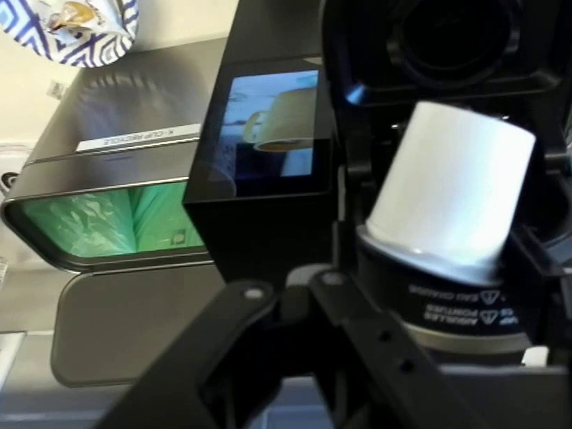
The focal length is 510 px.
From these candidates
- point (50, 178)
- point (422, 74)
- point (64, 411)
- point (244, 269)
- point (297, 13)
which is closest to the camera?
point (422, 74)

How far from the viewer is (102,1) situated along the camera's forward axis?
0.512 m

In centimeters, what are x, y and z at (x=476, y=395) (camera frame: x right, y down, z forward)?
(3.3, 3.2, 8.8)

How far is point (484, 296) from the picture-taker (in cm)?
14.4

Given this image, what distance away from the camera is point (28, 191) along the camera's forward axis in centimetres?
47.6

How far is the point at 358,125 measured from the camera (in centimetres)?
26.4

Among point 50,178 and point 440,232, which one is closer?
point 440,232

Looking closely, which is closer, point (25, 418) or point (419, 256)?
point (419, 256)

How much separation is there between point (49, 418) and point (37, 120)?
1.184 ft

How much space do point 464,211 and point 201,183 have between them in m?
0.169

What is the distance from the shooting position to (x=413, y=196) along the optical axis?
0.149 metres

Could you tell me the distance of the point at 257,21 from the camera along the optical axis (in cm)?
38.0

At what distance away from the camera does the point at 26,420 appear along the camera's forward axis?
2.032 feet

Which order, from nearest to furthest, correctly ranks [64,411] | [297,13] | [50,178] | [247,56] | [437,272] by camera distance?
[437,272] → [247,56] → [297,13] → [50,178] → [64,411]

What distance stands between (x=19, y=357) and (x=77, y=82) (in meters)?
0.349

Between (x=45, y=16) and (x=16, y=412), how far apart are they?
0.443 metres

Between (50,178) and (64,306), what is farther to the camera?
(64,306)

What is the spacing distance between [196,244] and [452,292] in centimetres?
40.6

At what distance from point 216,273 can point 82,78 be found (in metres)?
0.272

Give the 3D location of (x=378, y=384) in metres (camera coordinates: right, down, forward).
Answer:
(0.015, 0.028, 0.083)

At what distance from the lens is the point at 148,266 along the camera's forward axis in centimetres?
53.3

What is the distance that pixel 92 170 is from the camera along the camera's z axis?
0.466m

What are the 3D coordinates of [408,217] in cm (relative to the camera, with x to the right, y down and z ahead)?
(3.6, 0.1, 14.9)
